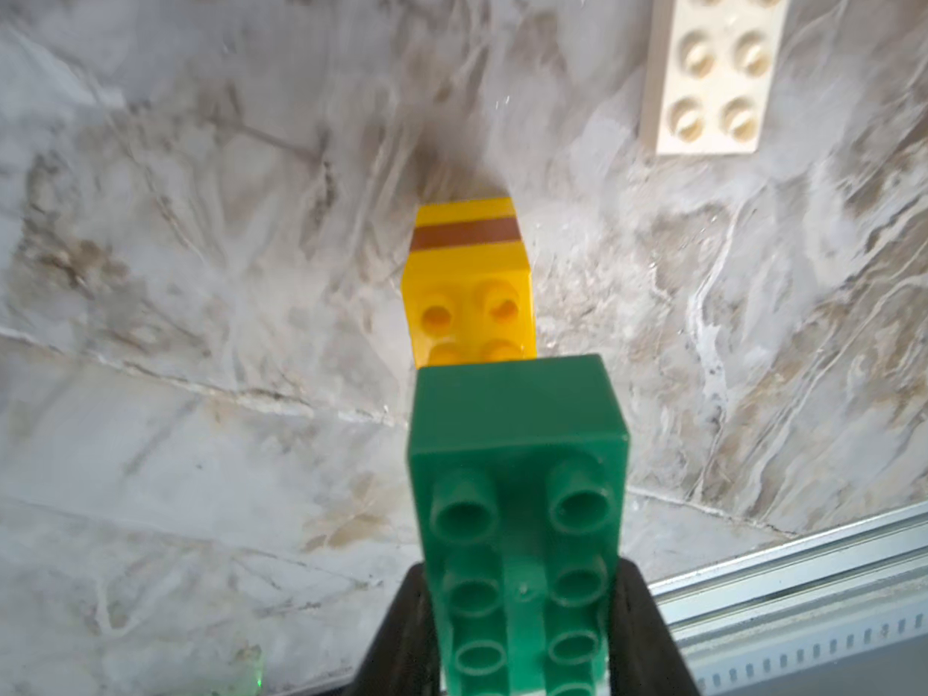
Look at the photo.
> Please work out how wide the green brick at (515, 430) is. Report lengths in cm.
2.9
